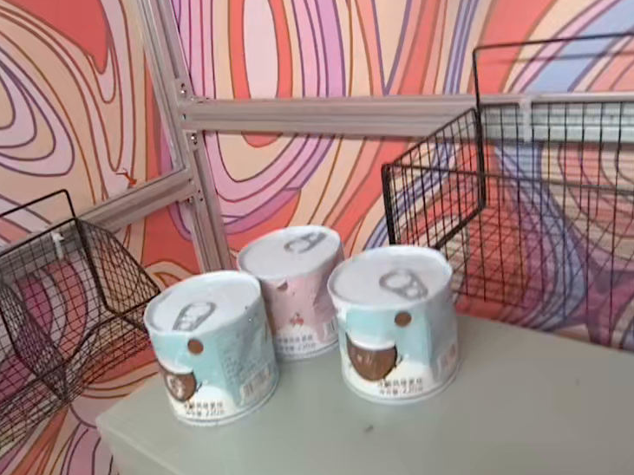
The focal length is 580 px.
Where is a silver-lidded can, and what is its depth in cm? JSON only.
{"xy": [206, 320], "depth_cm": 35.1}
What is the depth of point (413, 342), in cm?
33.5
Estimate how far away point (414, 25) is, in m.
0.560
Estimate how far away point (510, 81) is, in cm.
52.1
